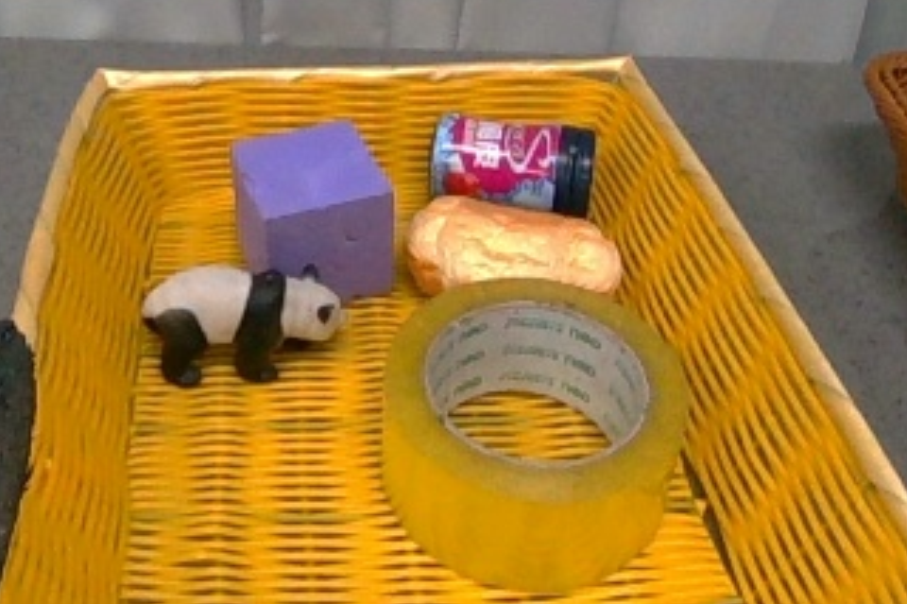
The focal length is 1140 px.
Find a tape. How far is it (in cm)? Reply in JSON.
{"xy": [514, 523], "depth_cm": 37.1}
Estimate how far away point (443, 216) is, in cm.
49.4
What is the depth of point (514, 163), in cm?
53.5
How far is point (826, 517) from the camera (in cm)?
37.1
